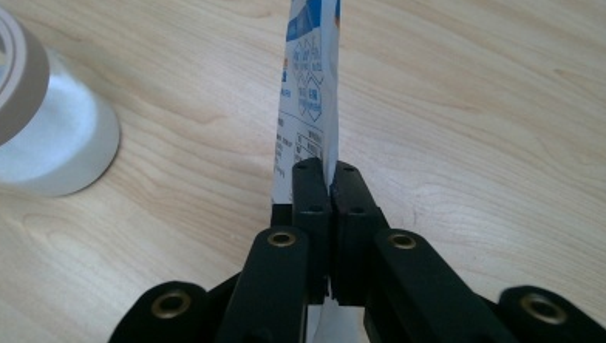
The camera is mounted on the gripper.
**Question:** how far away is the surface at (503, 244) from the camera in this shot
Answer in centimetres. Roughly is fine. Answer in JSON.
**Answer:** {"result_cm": 22}

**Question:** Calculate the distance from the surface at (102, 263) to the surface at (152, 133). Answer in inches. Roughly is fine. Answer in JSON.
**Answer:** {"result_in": 4}

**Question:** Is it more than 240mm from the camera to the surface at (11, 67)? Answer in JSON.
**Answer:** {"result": false}

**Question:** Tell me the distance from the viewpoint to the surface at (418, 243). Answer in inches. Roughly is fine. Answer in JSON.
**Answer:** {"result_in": 3}

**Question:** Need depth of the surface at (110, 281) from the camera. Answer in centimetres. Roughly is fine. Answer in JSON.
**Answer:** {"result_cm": 21}

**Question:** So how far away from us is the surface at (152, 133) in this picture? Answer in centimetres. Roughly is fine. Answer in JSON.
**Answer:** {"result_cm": 24}

